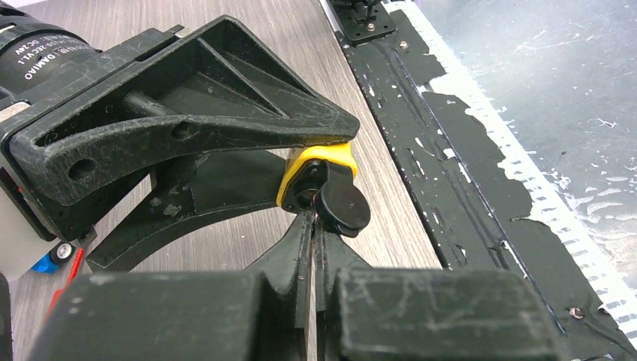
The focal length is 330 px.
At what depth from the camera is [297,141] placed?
0.140 meters

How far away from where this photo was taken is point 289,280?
0.077 m

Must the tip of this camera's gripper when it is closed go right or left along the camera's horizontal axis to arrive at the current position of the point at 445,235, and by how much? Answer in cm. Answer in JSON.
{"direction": "right", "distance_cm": 12.2}

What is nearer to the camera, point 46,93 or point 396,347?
point 396,347

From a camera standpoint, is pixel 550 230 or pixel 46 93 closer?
pixel 46 93

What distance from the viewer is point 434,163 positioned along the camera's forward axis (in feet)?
1.127

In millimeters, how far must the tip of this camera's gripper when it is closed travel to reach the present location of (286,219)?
185

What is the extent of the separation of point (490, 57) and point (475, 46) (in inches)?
1.06

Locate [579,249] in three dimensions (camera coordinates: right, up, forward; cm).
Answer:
(22.9, -6.0, 28.2)

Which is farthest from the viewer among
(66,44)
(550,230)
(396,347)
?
(550,230)

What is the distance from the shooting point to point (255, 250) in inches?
12.52

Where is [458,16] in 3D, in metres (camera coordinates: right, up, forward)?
(0.197, 0.231, 0.453)

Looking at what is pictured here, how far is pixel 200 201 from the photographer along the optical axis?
0.165 m

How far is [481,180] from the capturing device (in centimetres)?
32.4

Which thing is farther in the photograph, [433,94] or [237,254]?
[433,94]

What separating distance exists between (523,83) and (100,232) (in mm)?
501

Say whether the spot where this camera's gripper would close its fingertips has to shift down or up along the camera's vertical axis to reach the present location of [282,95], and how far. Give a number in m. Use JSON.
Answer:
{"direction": "up", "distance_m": 0.058}

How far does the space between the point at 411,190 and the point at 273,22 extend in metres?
0.350

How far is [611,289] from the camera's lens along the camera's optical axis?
26.4cm

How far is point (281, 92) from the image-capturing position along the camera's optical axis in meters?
0.150

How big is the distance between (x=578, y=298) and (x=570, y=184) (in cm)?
11.0

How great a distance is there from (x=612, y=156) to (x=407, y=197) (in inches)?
8.19

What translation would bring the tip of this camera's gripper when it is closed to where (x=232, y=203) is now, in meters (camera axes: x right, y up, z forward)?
(-0.041, 0.007, 0.019)

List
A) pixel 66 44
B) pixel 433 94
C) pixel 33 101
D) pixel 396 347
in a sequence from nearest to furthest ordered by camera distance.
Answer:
pixel 396 347
pixel 33 101
pixel 66 44
pixel 433 94

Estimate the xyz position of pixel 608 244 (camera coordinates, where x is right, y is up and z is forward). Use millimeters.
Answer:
(254, -55, 281)

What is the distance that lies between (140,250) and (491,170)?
0.317 m

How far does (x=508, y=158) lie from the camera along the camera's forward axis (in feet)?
1.094
